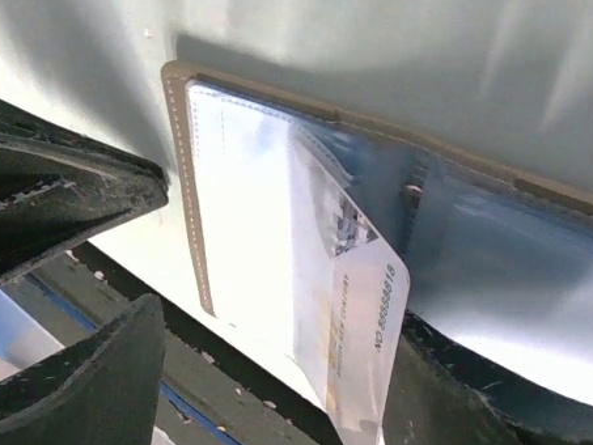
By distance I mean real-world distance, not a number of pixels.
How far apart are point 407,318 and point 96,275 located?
208 millimetres

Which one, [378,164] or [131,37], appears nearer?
[378,164]

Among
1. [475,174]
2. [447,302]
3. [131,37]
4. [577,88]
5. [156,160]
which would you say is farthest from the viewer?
[156,160]

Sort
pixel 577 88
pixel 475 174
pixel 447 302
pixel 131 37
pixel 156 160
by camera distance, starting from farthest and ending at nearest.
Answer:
pixel 156 160 > pixel 131 37 > pixel 447 302 > pixel 475 174 > pixel 577 88

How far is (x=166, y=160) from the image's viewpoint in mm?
194

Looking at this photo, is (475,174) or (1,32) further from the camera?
(1,32)

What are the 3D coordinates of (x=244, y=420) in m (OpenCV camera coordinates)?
(-0.026, 0.096, 0.267)

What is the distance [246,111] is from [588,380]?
0.10 metres

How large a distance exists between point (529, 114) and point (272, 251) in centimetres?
8.6

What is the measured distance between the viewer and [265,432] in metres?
0.26

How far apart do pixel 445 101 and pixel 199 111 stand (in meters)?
0.07

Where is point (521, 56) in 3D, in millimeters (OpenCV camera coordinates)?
(41, -30, 106)

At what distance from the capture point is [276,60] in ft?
0.47

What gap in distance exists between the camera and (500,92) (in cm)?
11.2

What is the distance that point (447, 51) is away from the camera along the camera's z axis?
0.374ft

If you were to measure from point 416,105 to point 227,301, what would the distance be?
4.30 inches

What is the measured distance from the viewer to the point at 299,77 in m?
0.14

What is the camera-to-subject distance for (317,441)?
23.2 cm

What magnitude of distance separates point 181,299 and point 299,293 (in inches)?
3.47

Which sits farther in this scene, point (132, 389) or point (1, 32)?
point (1, 32)

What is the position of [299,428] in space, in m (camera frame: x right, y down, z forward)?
(0.001, 0.088, 0.236)

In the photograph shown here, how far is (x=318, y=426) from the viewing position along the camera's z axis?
22.9cm

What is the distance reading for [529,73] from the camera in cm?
10.7
